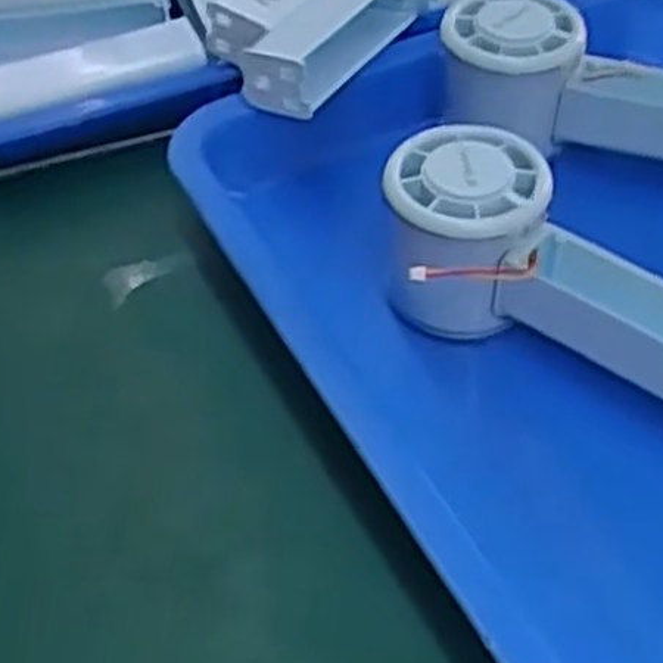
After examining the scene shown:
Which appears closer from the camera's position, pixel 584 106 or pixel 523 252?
pixel 523 252

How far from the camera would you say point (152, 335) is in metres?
0.401

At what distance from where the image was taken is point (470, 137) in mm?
375

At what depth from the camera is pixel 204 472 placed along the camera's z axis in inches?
14.05

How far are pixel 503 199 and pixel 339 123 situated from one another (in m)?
0.116

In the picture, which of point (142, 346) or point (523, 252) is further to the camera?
point (142, 346)

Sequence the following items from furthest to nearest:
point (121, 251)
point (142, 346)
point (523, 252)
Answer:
point (121, 251) → point (142, 346) → point (523, 252)

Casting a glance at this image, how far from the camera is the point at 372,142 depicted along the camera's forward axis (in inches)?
17.84

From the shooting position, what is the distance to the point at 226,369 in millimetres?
377

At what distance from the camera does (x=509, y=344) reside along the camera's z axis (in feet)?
1.255

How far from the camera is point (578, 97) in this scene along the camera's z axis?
0.429 metres

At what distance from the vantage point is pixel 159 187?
0.457m

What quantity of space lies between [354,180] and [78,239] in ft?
0.380

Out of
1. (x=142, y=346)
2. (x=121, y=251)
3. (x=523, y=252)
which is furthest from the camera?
(x=121, y=251)

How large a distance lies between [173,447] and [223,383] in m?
0.028

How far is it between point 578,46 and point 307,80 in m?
0.108

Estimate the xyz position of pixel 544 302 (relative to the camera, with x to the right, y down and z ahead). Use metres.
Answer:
(0.073, -0.010, 0.362)

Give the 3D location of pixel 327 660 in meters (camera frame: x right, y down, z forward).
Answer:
(-0.001, 0.096, 0.311)

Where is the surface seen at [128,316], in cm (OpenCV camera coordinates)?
(-7.7, -0.6, 41.2)

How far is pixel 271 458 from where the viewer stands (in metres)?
0.350

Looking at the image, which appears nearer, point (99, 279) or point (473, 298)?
point (473, 298)
